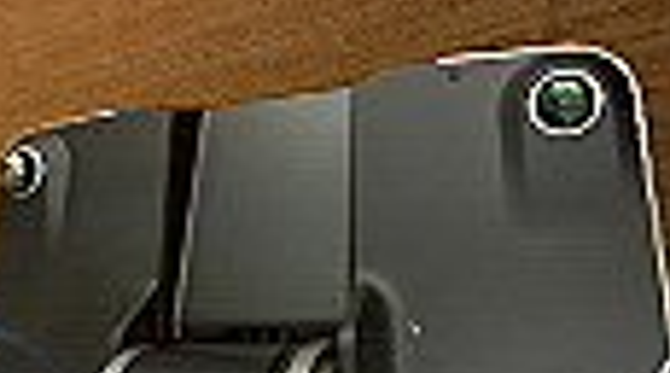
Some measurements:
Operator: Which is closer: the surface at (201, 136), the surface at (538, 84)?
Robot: surface at (538, 84)
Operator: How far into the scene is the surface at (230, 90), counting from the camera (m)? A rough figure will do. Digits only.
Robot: 0.57
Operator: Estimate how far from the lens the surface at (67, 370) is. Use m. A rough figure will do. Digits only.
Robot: 0.51
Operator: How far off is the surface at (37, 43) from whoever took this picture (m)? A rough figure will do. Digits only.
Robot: 0.90
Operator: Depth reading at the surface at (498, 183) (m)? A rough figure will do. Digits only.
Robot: 0.42
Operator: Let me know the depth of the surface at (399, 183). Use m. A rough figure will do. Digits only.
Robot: 0.44
